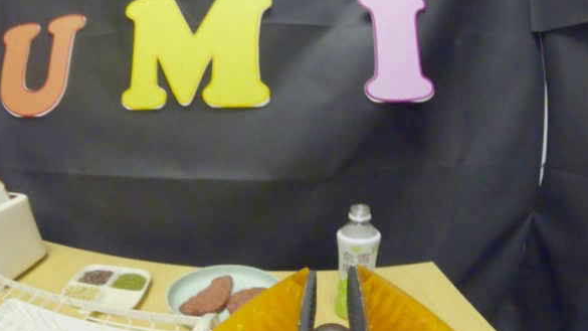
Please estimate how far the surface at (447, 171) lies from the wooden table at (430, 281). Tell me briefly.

Roughly 30.3 centimeters.

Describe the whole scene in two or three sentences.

A light wooden table stands in front of a black cloth backdrop decorated with large colorful letters. On the table are a pale plate with brown, patty-like food, a small divided tray of seasoning-like contents, a clear bottle with a label, and white items at the left edge. Two orange gripper fingers reach in from the bottom of the view.

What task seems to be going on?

Tabletop food handling, possibly meal preparation

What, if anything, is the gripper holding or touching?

The gripper doesn't appear to be holding anything.

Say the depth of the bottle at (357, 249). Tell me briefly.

I'd estimate 40.3 centimeters.

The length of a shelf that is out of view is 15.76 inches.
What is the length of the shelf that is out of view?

The shelf is 15.76 inches long.

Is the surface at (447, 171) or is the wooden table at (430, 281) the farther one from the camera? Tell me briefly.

The surface at (447, 171) lies farther out.

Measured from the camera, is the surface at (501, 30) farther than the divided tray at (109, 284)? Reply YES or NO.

YES

